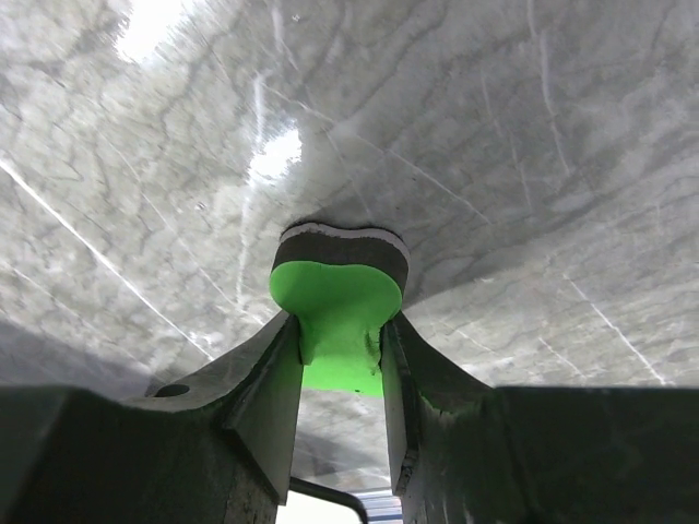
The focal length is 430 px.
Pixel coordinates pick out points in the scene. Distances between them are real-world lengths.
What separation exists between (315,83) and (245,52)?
0.051ft

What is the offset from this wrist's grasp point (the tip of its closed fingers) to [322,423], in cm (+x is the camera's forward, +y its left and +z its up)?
(8.7, 1.4, -7.2)

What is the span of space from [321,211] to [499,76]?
0.056m

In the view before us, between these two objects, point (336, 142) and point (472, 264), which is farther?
point (472, 264)

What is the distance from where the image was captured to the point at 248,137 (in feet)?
0.341

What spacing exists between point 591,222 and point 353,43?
76 millimetres

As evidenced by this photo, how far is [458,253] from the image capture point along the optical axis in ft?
0.415

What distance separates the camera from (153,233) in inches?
5.27

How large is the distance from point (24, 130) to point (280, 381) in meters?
0.095

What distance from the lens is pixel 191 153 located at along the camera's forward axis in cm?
11.0

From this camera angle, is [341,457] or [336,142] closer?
[336,142]

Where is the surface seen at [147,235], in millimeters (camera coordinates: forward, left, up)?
(135, 66, 8)

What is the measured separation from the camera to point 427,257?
0.129 m

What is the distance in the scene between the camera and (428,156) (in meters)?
0.103

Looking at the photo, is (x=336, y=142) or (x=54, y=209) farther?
(x=54, y=209)

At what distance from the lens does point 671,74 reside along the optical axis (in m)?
0.083

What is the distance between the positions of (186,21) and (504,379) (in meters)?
0.166

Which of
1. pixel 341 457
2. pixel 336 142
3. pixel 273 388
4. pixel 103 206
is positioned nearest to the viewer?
pixel 273 388

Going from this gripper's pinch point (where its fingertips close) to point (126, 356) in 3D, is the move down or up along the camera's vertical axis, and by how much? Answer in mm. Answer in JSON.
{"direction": "down", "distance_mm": 27}

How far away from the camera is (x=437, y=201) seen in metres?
0.113

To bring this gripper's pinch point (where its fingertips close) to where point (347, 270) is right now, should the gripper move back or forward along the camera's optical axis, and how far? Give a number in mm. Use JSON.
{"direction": "back", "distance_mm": 40}

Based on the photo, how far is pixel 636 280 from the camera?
0.127 meters

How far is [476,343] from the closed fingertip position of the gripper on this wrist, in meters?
0.053

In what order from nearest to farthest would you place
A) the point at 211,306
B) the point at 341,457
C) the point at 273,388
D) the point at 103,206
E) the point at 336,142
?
the point at 273,388, the point at 336,142, the point at 103,206, the point at 211,306, the point at 341,457

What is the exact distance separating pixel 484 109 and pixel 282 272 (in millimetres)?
62

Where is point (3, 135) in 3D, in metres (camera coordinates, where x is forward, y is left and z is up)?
(0.111, 0.093, 0.033)

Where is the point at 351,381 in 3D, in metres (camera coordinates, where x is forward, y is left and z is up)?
(0.140, 0.002, -0.040)
